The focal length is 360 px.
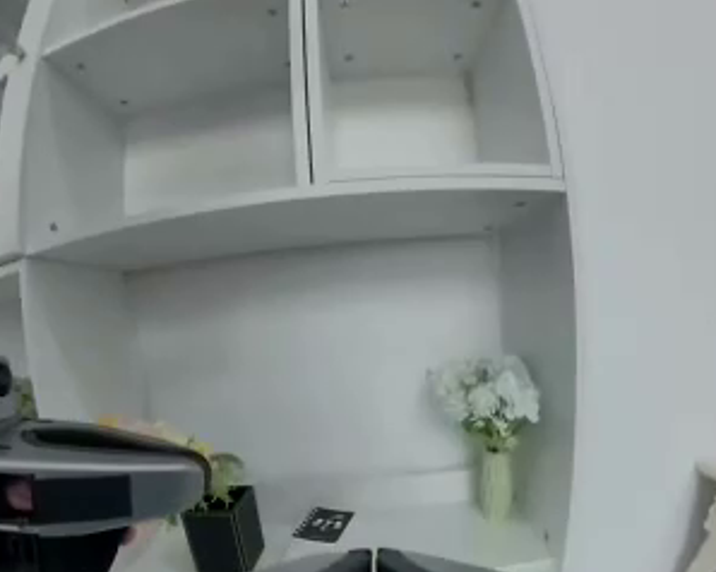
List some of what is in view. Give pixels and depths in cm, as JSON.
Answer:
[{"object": "black pot", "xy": [222, 534], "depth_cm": 42.5}]

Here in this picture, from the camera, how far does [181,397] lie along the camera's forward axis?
0.646 m

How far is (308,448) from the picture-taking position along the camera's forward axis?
2.053ft

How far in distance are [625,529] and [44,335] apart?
46.67 inches

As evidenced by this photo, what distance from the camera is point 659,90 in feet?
2.203

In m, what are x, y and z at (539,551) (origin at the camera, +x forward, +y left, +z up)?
(0.400, -0.270, -0.377)

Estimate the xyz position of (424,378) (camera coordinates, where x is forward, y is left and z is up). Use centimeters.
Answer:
(63.0, -12.0, -16.4)

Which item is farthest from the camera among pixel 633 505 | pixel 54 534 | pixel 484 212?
pixel 633 505

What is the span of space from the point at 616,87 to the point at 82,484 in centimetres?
100.9

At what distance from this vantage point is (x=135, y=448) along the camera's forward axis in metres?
0.152

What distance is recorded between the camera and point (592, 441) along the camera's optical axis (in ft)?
1.222

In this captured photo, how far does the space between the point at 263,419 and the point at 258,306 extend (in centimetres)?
21.1

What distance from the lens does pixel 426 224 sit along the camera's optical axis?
22.22 inches

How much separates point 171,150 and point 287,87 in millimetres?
249

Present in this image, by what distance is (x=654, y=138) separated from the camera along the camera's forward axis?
0.659 metres

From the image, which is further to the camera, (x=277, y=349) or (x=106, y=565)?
(x=277, y=349)

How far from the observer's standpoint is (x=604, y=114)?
66.3 cm

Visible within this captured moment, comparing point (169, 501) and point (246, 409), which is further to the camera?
point (246, 409)
